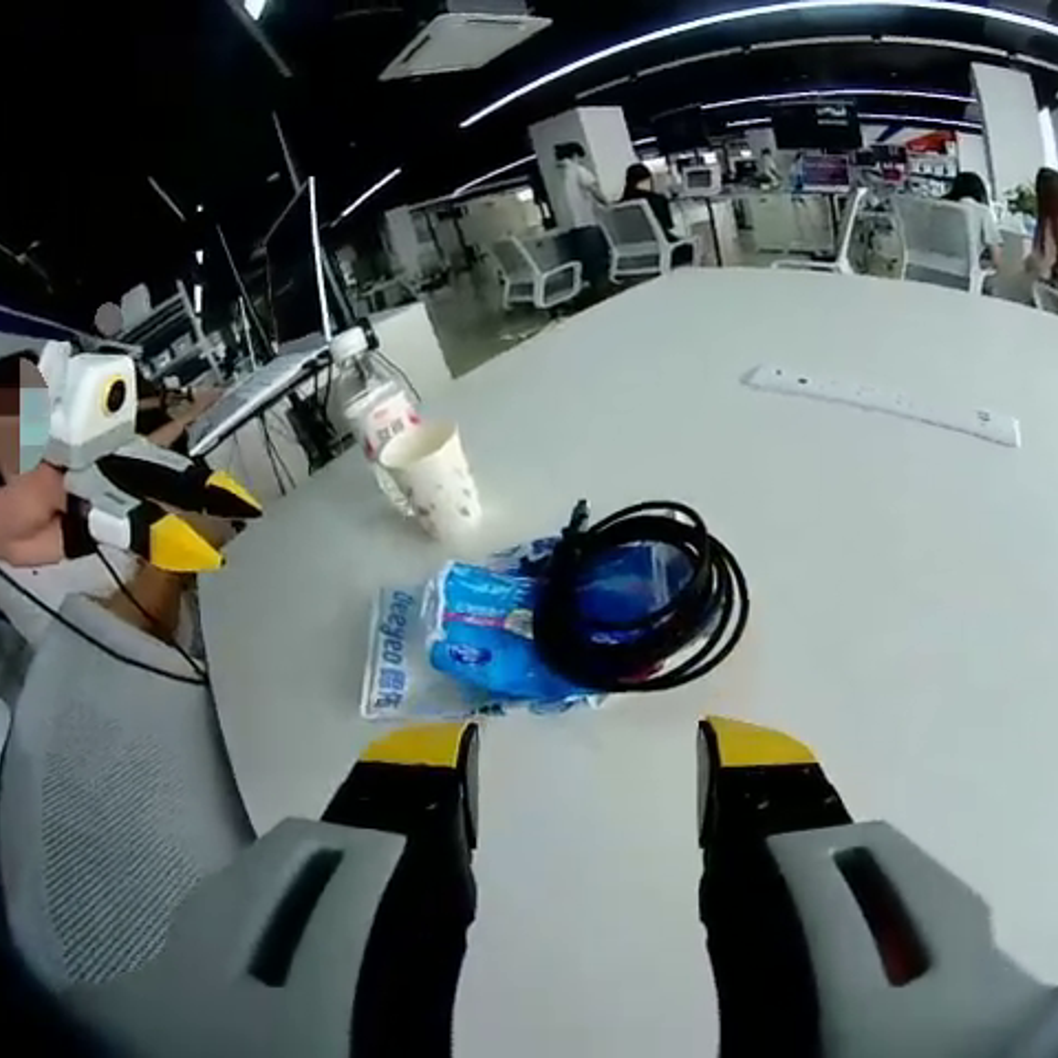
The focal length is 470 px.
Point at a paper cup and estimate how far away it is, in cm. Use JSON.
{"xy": [433, 474], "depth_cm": 32.1}
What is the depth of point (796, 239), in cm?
395.1
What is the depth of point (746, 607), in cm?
21.0
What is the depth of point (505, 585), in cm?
25.5
